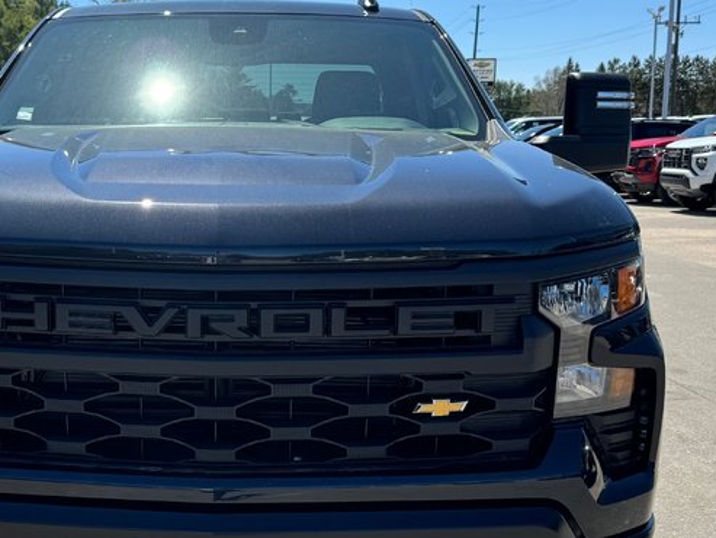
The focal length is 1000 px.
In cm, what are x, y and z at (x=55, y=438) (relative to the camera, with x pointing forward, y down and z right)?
(196, 34, -61)

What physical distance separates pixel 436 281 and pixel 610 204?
0.53 meters

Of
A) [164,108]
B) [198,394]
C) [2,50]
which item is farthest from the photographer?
[2,50]

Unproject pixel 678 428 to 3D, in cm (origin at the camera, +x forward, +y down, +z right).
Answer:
(540, 83, 164)

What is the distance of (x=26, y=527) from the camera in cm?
187

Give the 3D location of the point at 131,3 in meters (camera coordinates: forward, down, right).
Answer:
(3.85, -1.03, -0.88)

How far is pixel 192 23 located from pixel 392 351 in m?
2.03

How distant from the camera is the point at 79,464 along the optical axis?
1.96 m

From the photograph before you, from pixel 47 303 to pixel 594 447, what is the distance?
1.16 metres

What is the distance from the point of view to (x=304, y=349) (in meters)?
1.99

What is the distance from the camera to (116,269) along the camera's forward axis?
191 centimetres

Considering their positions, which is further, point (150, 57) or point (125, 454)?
point (150, 57)

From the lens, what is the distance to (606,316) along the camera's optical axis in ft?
7.14

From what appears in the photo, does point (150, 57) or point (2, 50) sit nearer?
point (150, 57)

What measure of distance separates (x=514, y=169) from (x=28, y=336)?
1231 millimetres

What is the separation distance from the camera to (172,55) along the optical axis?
3.42 m

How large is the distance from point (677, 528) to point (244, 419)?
100 inches

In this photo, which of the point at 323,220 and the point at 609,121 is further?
the point at 609,121

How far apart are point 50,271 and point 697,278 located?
32.3ft

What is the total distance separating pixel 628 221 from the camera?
2276 mm

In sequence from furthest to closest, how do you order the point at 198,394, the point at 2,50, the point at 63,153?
the point at 2,50 > the point at 63,153 > the point at 198,394

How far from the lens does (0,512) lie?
188cm

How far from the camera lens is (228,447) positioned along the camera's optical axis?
6.49ft
